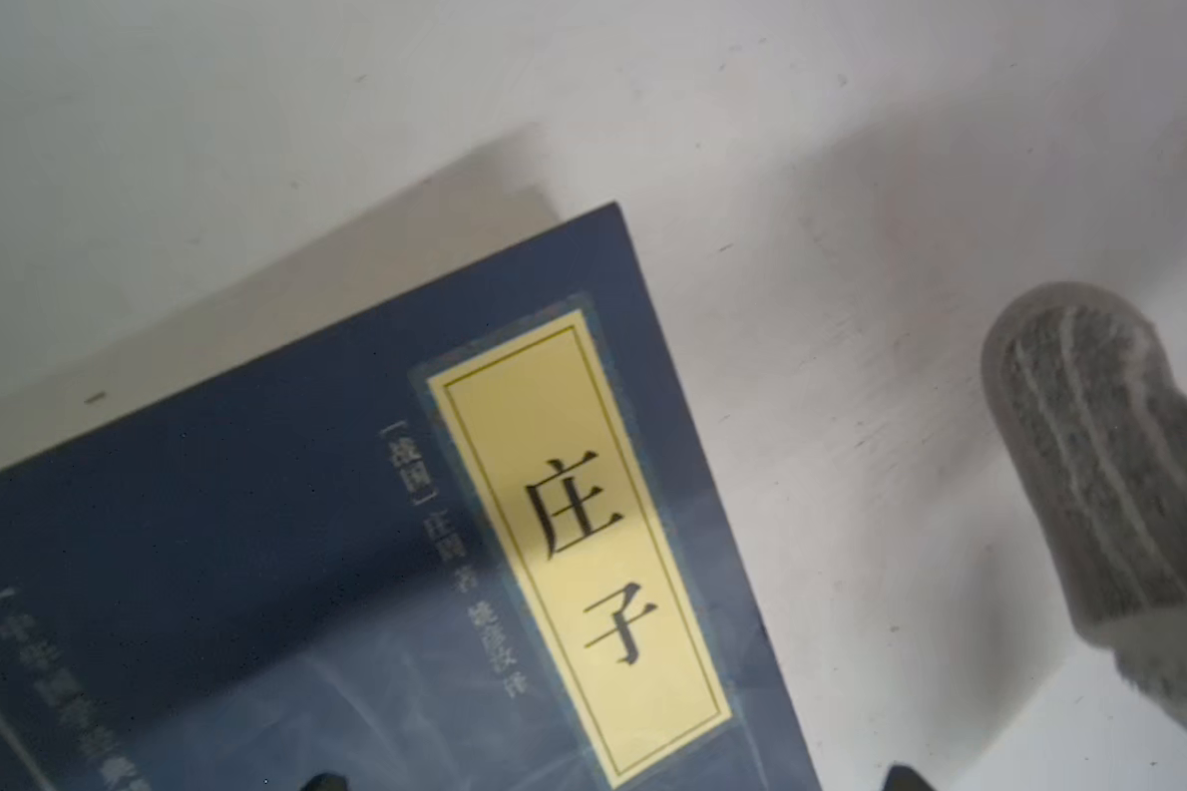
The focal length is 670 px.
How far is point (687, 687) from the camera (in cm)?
14.0
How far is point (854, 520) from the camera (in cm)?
19.7
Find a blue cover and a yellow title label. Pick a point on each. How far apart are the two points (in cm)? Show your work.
Blue cover: pixel (161, 625), depth ≈ 10.3 cm
Yellow title label: pixel (527, 401), depth ≈ 11.9 cm
Offset in the image plane ≈ 6.3 cm
Depth offset = 11.9 − 10.3 = 1.6 cm
Total distance = √(offset in the image plane² + depth offset²) = √(6.3² + 1.6²) = 6.5 cm
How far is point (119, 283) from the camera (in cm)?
11.1
